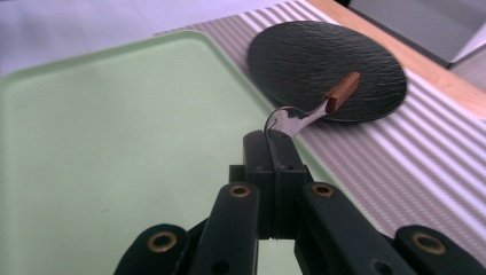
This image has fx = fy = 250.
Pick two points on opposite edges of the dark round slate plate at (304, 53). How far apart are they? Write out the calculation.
Physical span ≈ 20.3 cm
Opposite edges: (249, 50), (405, 92)
Span in pixels = √((405 − 249)² + (92 − 50)²) = 162 px
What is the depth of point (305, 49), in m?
0.36
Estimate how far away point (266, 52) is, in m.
0.34
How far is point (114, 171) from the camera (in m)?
0.23
